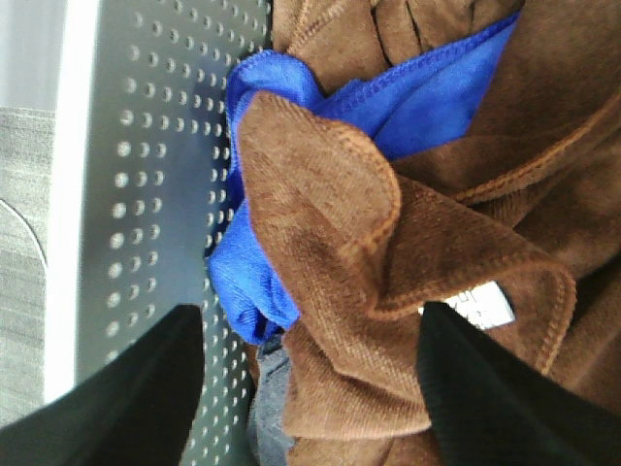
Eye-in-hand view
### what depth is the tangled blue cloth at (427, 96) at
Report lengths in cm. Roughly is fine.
20 cm.

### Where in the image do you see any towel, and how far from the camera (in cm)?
(329, 244), 18 cm

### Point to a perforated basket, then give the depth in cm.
(166, 146), 18 cm

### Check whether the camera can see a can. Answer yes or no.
No.

